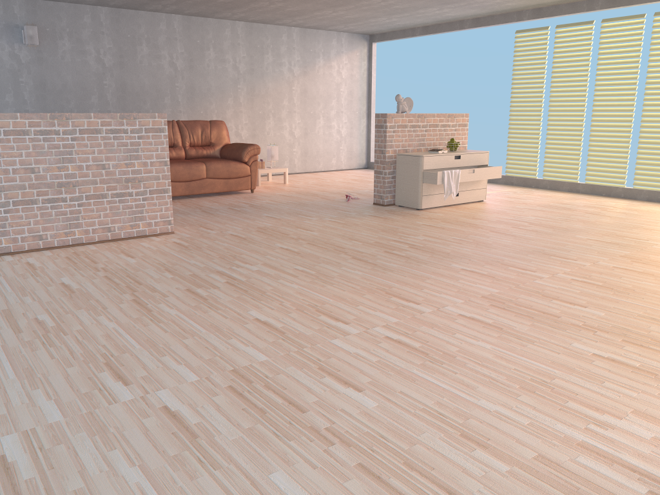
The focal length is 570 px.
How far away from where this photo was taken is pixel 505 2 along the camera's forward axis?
7.46 m

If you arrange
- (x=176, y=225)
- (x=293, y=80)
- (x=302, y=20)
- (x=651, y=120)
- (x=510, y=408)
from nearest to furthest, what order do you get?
(x=510, y=408) → (x=176, y=225) → (x=651, y=120) → (x=302, y=20) → (x=293, y=80)

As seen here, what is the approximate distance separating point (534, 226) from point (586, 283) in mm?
1910

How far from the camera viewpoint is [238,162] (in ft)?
24.8

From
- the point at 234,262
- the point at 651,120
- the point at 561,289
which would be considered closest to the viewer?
the point at 561,289

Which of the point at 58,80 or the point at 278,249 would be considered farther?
the point at 58,80

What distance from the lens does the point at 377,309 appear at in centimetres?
316

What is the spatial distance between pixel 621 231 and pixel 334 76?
6405 millimetres

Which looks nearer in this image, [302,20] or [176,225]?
[176,225]

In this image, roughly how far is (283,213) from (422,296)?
10.0ft

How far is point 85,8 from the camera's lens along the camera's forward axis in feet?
25.2

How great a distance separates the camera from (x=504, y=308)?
10.5 ft

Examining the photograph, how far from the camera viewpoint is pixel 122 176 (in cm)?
478

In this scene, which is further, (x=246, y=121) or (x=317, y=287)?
(x=246, y=121)

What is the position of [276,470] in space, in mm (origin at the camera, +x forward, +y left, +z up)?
(1738, 162, -679)

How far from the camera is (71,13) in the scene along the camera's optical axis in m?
7.58

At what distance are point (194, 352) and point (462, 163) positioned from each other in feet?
15.8

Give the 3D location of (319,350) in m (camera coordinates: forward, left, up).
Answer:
(2.62, 0.05, -0.47)

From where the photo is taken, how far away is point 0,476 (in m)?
1.71

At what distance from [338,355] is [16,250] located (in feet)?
10.2

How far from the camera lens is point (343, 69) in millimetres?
10409

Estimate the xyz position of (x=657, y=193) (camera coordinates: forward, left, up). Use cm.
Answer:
(697, -400, 66)

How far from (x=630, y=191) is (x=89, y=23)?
7.44 meters
